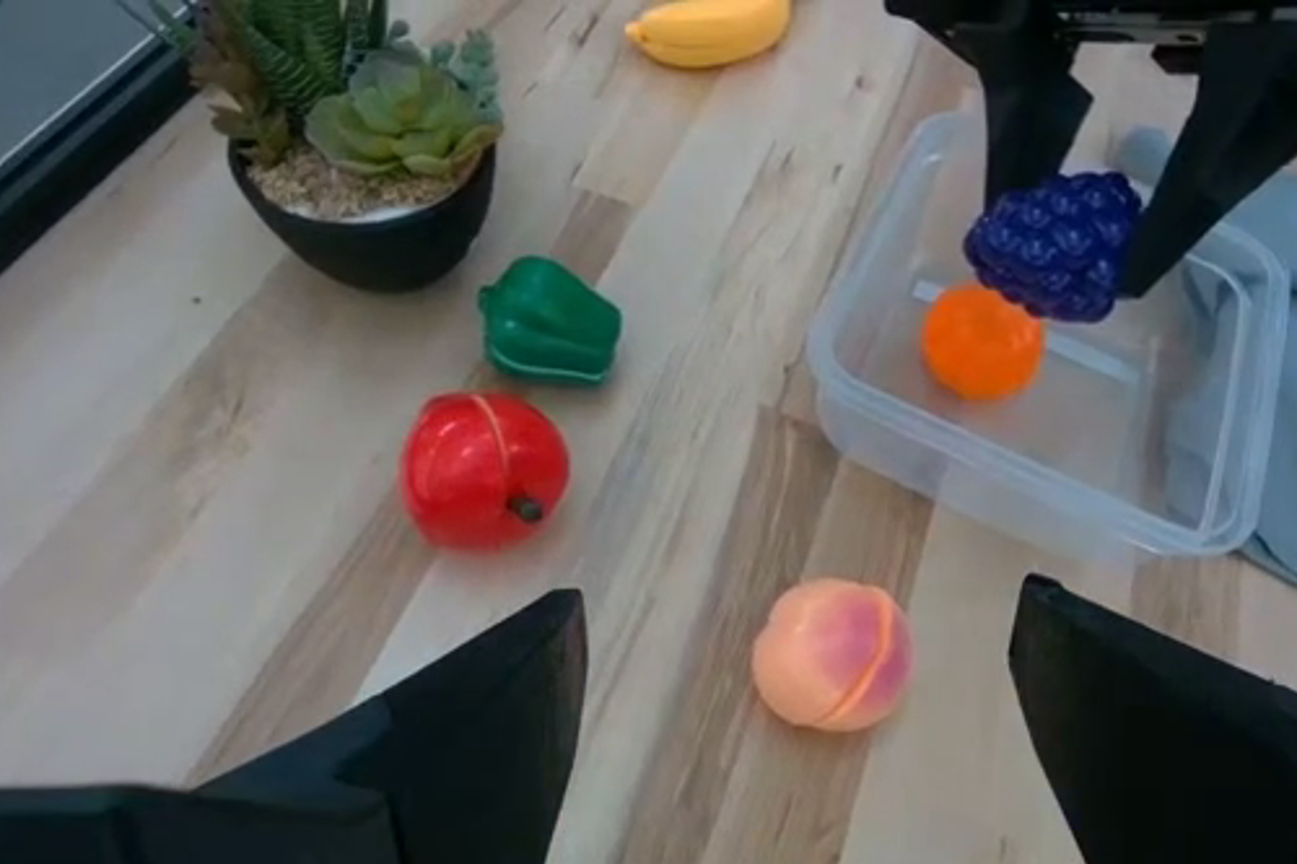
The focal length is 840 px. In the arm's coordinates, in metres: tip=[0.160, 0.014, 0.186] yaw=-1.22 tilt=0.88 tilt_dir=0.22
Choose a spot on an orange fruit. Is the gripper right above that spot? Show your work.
Orange fruit: pixel (981, 343)
Spot straight below the gripper: (653, 828)
Offset right in the image ≈ 0.127 m
Offset up in the image ≈ 0.188 m
Image right, in the arm's axes = (cos(yaw), sin(yaw)) = (cos(-1.22), sin(-1.22)) = (0.344, -0.939)
Image up, in the arm's axes = (-sin(yaw), cos(yaw)) = (0.939, 0.344)
Move = offset right × image right + offset up × image up = 0.127 × (0.344, -0.939) + 0.188 × (0.939, 0.344) = (0.220, -0.055) m
Target = tip + move = (0.160, 0.014) + (0.220, -0.055) = (0.380, -0.041) m
Distance to move = √(0.220² + (-0.055)²) = 0.227 m
Lined up (within 0.02 m)? 0.227 ≥ 0.02, so no
